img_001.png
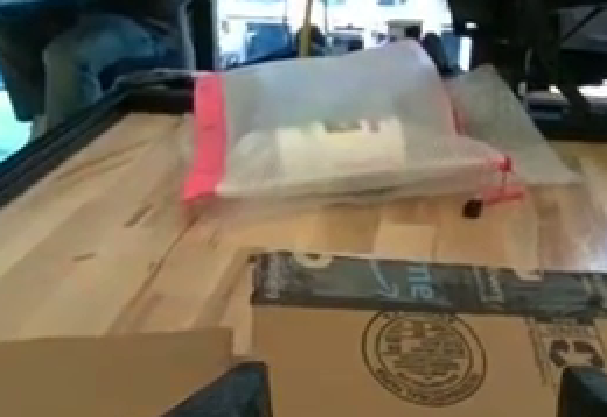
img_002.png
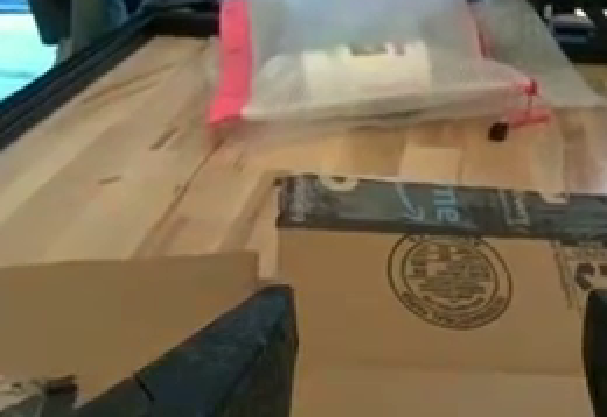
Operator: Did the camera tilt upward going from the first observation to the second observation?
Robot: No.
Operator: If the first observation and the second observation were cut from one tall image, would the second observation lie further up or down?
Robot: Down.
